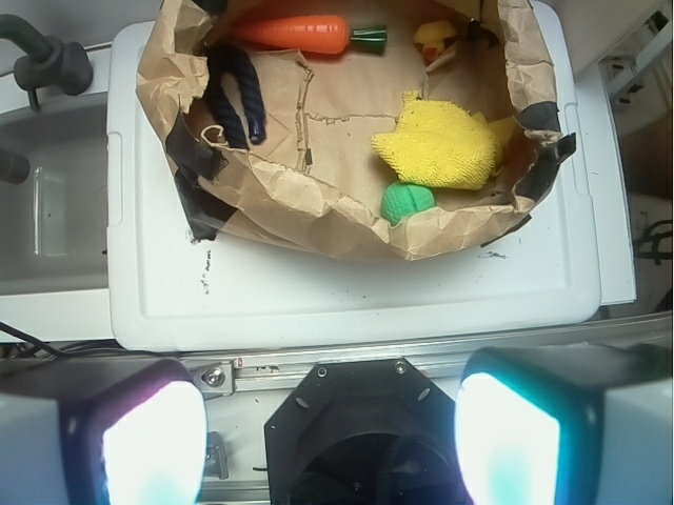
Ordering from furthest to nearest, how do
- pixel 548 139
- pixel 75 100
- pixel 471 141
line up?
pixel 75 100 → pixel 471 141 → pixel 548 139

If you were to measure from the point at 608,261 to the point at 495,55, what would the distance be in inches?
7.82

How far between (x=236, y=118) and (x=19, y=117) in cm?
24.2

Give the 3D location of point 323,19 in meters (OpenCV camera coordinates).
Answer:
(0.003, -0.196, 0.276)

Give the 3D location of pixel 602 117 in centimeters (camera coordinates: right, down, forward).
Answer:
(25.5, -12.7, 28.9)

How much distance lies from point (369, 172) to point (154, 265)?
197mm

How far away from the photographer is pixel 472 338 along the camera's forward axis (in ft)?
0.921

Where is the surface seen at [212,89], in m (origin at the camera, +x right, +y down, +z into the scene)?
(-0.091, -0.141, 0.286)

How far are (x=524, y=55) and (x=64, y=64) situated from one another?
36.9cm

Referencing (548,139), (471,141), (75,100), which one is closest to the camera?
(548,139)

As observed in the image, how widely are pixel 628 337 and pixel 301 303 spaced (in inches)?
11.32

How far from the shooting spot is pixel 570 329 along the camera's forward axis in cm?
28.1

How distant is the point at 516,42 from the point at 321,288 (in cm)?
21.0

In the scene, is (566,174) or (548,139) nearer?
(548,139)

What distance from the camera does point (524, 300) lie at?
0.280 m

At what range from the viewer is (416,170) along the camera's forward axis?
0.818 ft

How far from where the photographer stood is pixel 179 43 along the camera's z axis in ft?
0.650

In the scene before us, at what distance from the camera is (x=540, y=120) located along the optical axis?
0.187 meters

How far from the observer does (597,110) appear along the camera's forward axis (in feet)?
0.949

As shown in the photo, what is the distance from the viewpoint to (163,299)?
28.8 cm

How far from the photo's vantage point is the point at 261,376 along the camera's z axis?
0.284 meters

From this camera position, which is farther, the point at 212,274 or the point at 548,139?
the point at 212,274
